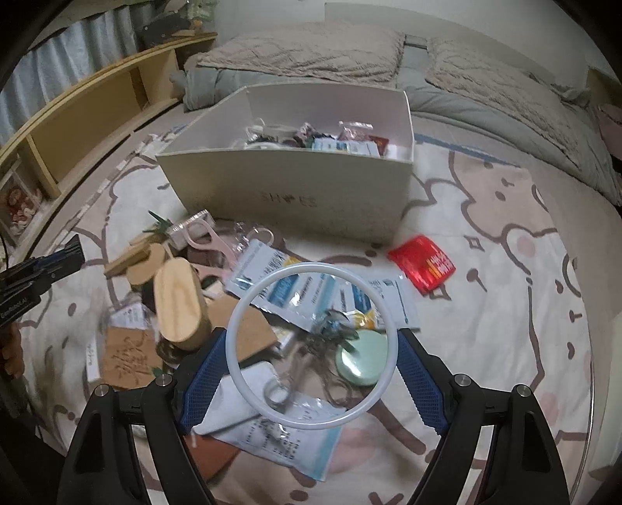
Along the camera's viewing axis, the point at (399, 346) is 10.5 centimeters out.
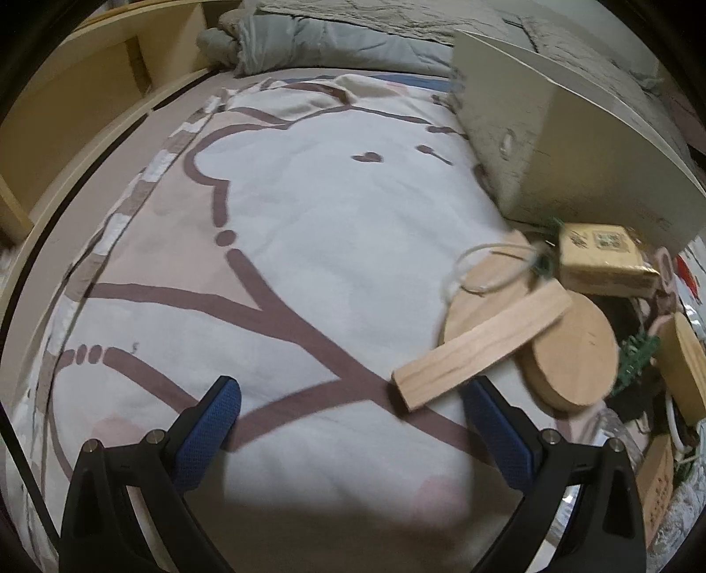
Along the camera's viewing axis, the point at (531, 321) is 10.6 centimeters out.
